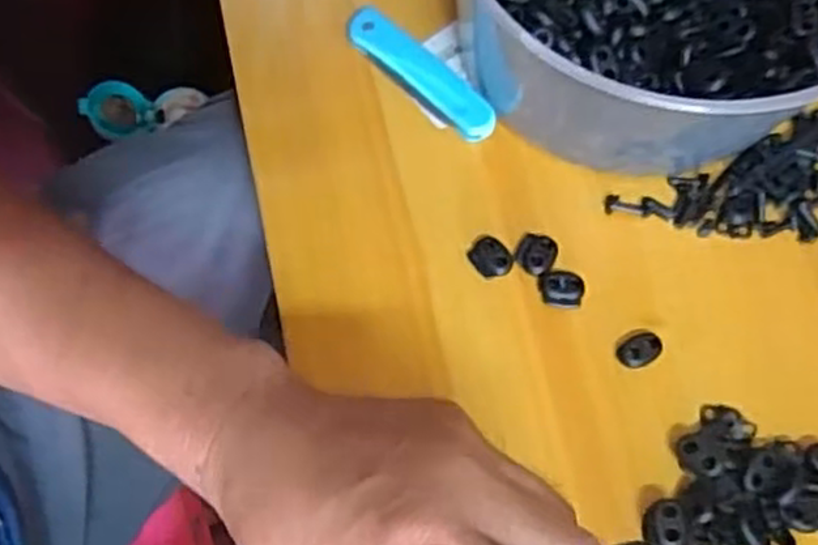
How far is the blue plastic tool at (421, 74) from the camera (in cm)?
48.3
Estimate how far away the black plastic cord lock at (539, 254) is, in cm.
44.6
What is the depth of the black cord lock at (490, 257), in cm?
44.7
